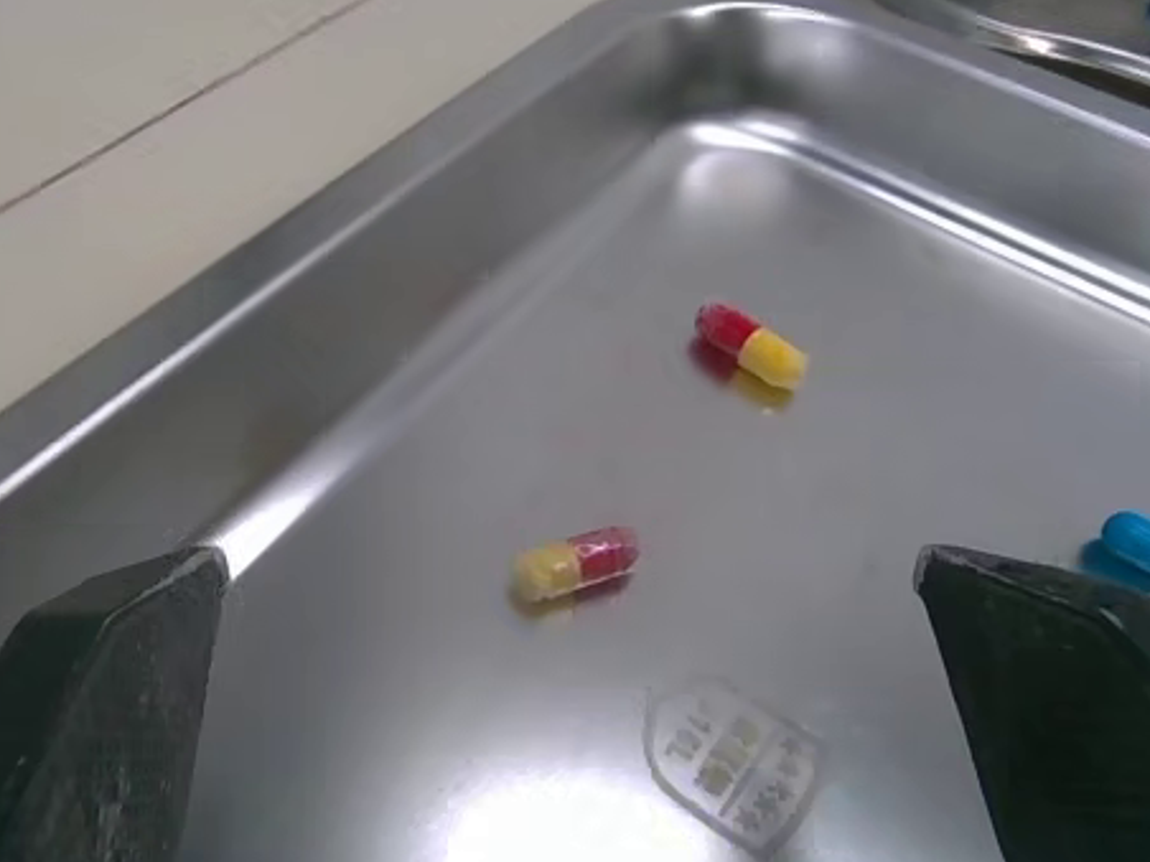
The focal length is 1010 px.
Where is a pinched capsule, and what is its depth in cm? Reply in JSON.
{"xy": [581, 560], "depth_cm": 14.1}
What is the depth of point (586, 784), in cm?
12.6
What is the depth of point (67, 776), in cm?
6.3
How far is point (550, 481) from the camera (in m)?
0.16
